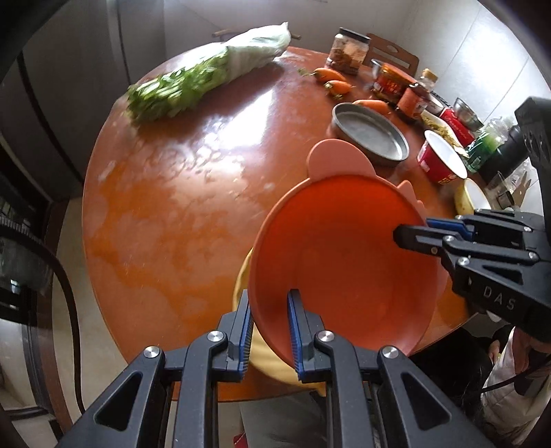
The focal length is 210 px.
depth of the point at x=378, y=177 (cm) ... 12
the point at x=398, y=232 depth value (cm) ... 14
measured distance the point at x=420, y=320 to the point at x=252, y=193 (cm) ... 20
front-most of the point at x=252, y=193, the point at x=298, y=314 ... point at x=298, y=314
